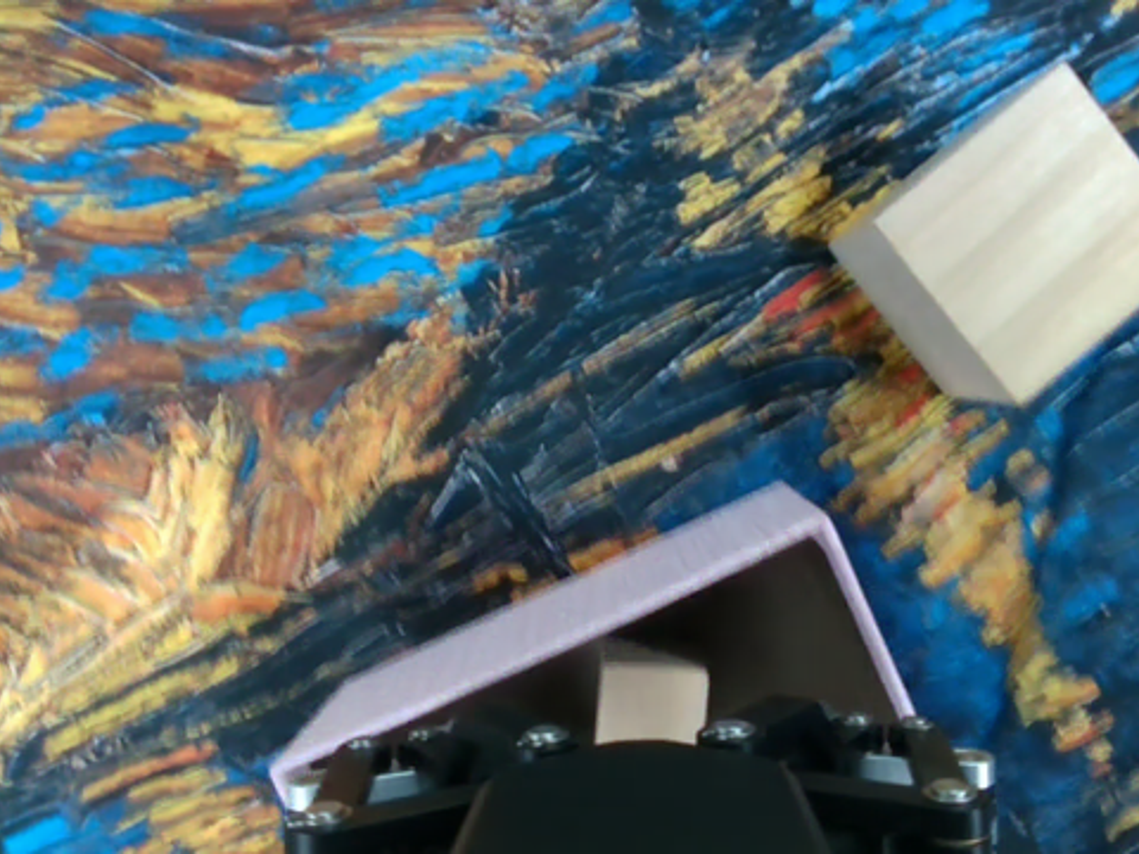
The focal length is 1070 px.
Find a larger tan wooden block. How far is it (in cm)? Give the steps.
Pixel: (1028, 238)
Opposite edges: (905, 341), (1133, 155)
Size in pixels = √((1133 - 905)² + (341 - 155)²) = 294 px
Actual size ≈ 7.4 cm
Depth = focal length · actual size / size in pixels = 1070 · 7.4 / 294 = 26.9 cm
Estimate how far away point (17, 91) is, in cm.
30.6
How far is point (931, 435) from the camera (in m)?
0.323
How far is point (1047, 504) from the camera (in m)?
0.328
